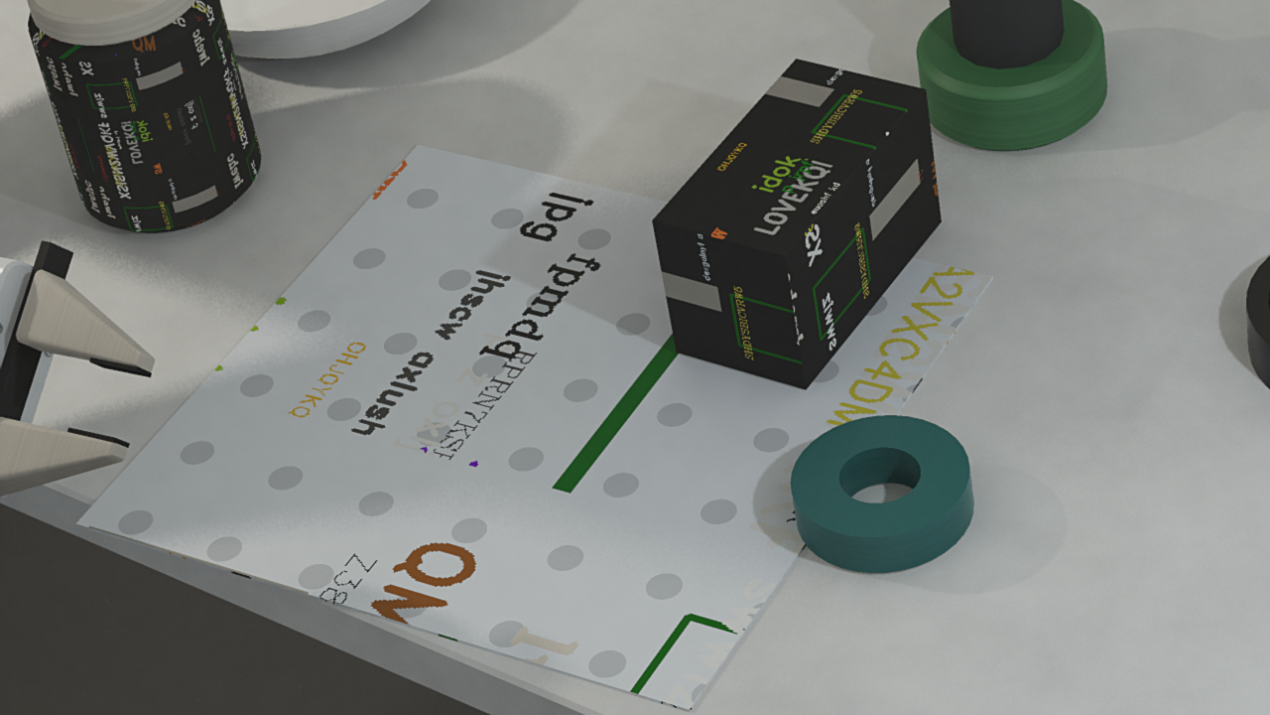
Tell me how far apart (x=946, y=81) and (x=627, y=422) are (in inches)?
8.75

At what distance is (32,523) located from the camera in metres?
2.76

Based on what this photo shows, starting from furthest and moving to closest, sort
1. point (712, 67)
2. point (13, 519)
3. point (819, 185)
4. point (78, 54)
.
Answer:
point (13, 519), point (712, 67), point (78, 54), point (819, 185)

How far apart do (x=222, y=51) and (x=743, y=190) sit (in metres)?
0.27

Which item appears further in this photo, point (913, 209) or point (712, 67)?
point (712, 67)

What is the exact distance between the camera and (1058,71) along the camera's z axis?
5.050 ft

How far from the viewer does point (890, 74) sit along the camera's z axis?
161.5 centimetres

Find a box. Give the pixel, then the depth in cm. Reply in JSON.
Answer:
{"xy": [799, 222], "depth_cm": 142.2}

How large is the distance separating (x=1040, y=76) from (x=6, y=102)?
505mm

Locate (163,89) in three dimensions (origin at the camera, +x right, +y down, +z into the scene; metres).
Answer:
(-0.206, -0.117, 1.551)

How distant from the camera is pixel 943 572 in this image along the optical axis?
1364mm

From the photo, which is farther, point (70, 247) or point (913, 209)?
point (70, 247)

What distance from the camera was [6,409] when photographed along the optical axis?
4.456 feet

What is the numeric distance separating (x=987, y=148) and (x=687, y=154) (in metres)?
0.14

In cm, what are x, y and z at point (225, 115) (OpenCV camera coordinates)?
(-18.3, -10.8, 158.3)

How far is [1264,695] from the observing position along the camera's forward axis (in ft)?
4.23

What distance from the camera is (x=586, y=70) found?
5.424 ft

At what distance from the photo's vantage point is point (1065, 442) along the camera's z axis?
4.625ft
